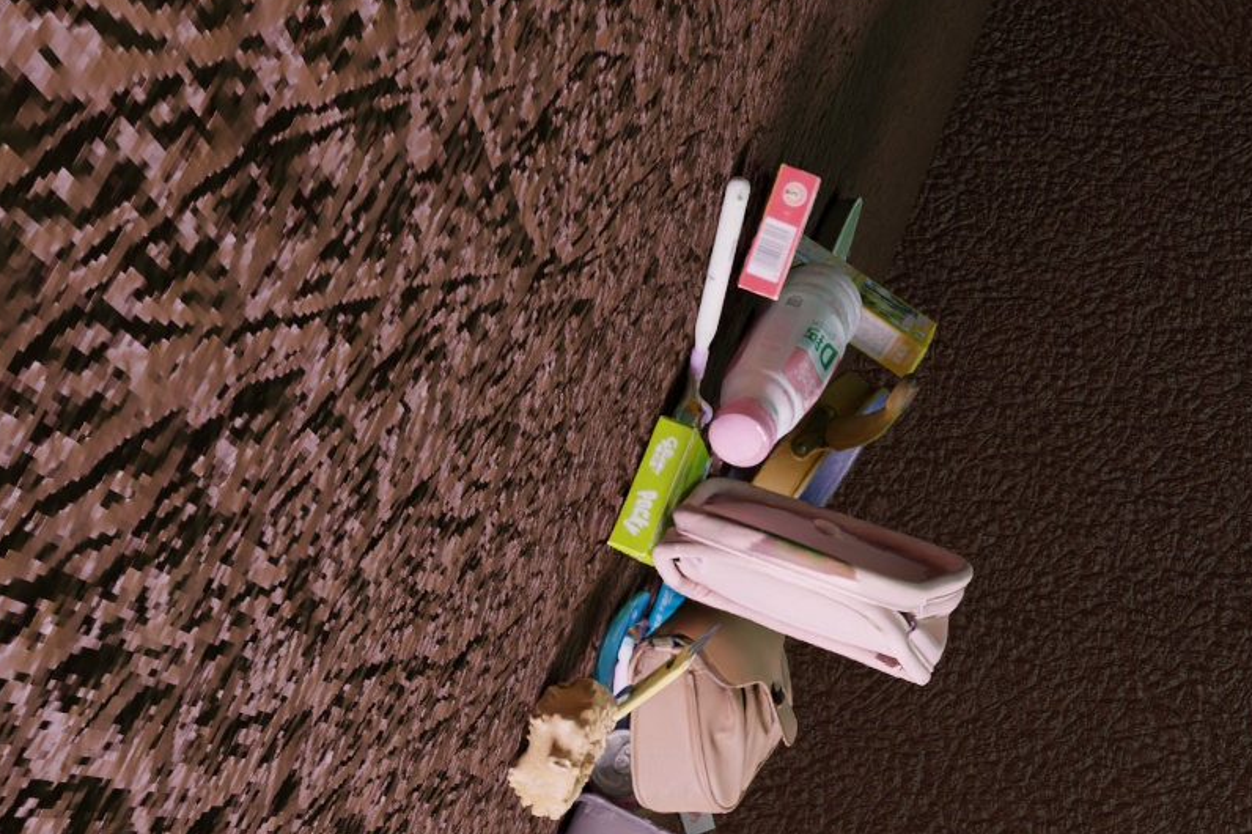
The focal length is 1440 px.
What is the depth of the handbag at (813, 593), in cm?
88.9
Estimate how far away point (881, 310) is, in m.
1.076
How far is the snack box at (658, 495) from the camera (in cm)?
93.7
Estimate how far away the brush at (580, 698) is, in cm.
91.9
